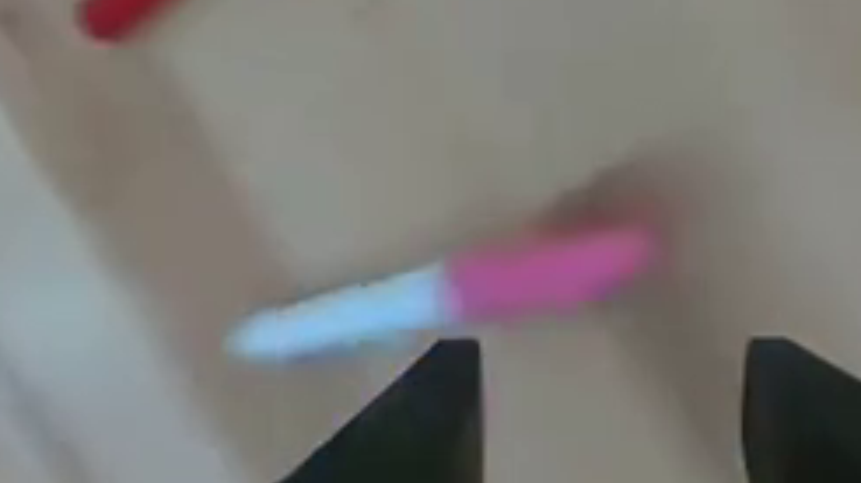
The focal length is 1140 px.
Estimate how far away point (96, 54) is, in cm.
23.4
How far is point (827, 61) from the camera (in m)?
0.20
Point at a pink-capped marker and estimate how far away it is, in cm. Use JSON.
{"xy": [544, 278], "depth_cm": 20.6}
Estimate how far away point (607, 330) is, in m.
0.22
